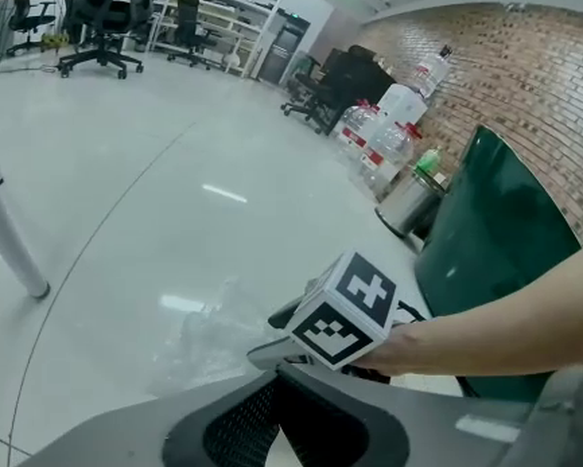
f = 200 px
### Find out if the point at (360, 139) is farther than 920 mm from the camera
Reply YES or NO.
YES.

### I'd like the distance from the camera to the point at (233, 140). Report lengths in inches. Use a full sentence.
Seen from the camera, the point at (233, 140) lies at a depth of 31.5 in.

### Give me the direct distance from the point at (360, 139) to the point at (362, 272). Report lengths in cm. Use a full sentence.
The distance of the point at (360, 139) from the point at (362, 272) is about 145.9 cm.

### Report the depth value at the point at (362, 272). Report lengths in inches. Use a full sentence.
The camera sees the point at (362, 272) at a depth of 6.6 in.

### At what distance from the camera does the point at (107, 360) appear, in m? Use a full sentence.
Measured from the camera, the point at (107, 360) is 0.156 m away.

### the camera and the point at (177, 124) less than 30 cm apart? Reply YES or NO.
NO.

